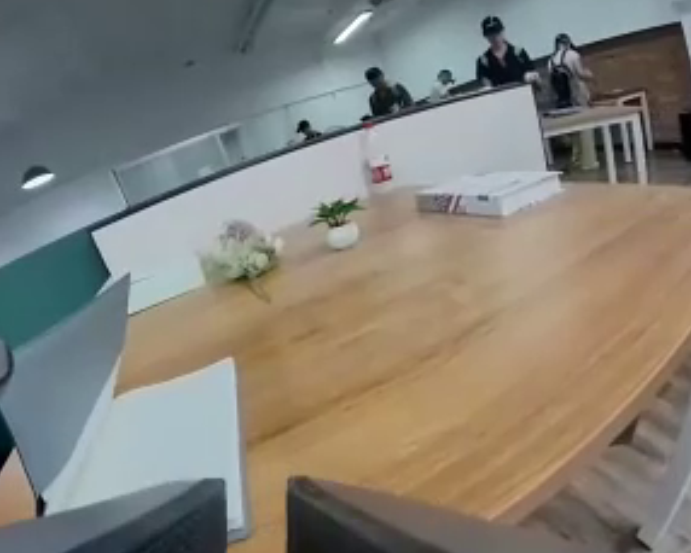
the spot at 143,532 depth (m): 0.06
nearer of the spot at 426,37 and the spot at 179,551: spot at 179,551
distance from camera to the spot at 337,146 (m): 1.14
depth to the spot at 460,22 (m): 4.82
camera range to the spot at 22,3 (m): 2.13
camera-to-spot at 568,172 distance (m): 4.07
d(the spot at 568,172, the spot at 179,551) (m): 4.97
the spot at 337,146 / the spot at 22,3 distance (m): 3.71
